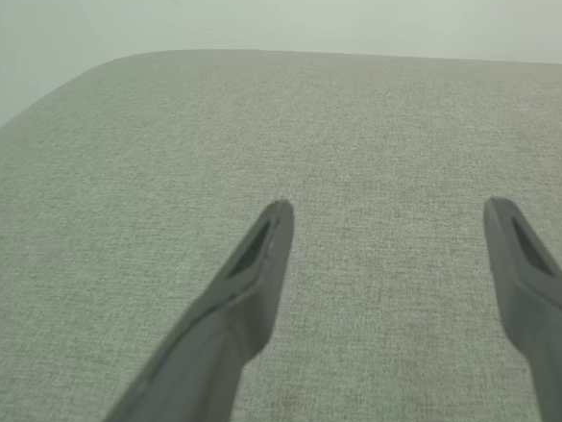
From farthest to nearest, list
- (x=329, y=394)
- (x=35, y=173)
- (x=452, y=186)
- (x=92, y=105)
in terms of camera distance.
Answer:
(x=92, y=105)
(x=35, y=173)
(x=452, y=186)
(x=329, y=394)

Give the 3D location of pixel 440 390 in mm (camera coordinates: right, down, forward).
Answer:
(63, 72, 178)

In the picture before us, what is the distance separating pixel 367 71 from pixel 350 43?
0.237m

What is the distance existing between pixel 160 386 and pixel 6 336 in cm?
19.3

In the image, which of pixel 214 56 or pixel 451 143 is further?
pixel 214 56

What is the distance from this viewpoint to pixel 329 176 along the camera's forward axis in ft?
0.924

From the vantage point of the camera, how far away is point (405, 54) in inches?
24.15

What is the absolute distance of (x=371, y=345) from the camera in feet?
0.645

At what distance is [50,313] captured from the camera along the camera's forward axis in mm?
236

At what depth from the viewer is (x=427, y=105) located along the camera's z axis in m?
0.340

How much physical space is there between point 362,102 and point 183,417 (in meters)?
0.316

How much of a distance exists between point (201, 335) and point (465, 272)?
0.168m

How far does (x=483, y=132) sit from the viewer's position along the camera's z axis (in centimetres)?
29.8

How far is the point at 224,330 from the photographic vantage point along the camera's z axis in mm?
81

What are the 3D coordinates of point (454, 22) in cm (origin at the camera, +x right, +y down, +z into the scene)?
(22.6, -25.0, 57.4)

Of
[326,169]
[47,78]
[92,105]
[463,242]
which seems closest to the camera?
[463,242]

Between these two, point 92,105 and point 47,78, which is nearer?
point 92,105

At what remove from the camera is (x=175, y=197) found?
286 mm

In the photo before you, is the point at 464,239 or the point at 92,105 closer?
the point at 464,239

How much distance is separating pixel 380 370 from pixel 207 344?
0.130 m

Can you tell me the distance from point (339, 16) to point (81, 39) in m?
0.369

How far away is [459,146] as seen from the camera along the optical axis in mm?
288

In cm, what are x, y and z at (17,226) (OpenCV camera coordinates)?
(-14.2, 0.8, 28.7)
